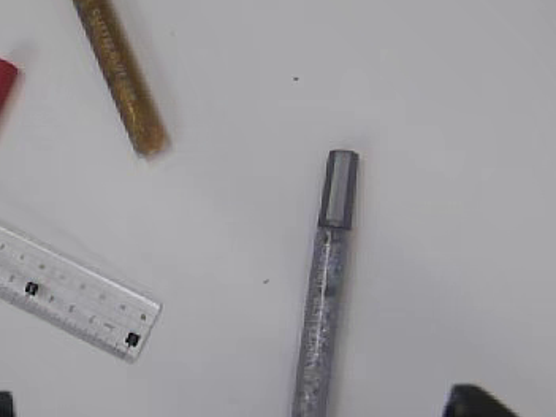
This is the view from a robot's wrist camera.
- Quick one: depth of pixel (436,173)?
A) 15.7 centimetres
B) 7.6 centimetres
C) 32.5 centimetres
D) 3.7 centimetres
- C
- How far does pixel (336,7) lie from the point of view of this shot?
A) 34.1 centimetres
B) 117.0 centimetres
C) 216.7 centimetres
D) 63.1 centimetres
- A
- Distance, pixel (336,7) to pixel (99,179)?
A) 12.8 centimetres
B) 20.7 centimetres
- A
